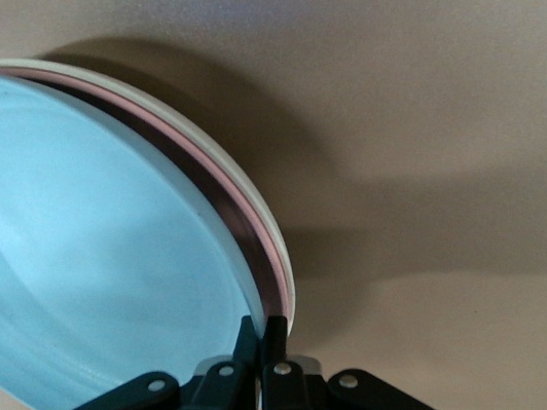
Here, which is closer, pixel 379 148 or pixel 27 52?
pixel 379 148

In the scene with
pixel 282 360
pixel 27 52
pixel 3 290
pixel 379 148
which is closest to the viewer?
pixel 282 360

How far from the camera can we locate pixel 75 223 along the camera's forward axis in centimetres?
18.5

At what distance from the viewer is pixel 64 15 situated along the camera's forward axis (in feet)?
0.525

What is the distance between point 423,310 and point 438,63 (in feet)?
0.387

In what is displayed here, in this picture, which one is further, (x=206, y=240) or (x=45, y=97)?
(x=206, y=240)

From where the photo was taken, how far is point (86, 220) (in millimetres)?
182

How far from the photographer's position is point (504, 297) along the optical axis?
17.3 centimetres

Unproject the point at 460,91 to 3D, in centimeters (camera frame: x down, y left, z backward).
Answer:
(-3.9, -6.4, -13.1)

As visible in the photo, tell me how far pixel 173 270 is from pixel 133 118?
2.87 inches

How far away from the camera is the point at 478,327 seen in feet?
0.613

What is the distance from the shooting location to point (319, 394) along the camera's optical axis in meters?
0.113

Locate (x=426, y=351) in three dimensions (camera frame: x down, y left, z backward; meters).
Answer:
(0.076, -0.079, -0.205)

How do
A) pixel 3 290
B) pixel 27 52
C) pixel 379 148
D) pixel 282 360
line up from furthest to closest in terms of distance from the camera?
pixel 3 290 > pixel 27 52 > pixel 379 148 > pixel 282 360

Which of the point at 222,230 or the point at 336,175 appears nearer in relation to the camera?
the point at 222,230

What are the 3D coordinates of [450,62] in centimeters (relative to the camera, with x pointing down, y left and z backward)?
(-4.7, -5.9, -12.7)

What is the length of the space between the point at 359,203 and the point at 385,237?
0.066 ft

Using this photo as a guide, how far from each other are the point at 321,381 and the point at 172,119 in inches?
3.81

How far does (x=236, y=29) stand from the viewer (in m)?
0.142

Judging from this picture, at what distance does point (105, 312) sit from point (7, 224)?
2.52 inches

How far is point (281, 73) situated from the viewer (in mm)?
146

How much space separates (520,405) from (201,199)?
0.202m

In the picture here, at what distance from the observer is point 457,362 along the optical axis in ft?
0.666
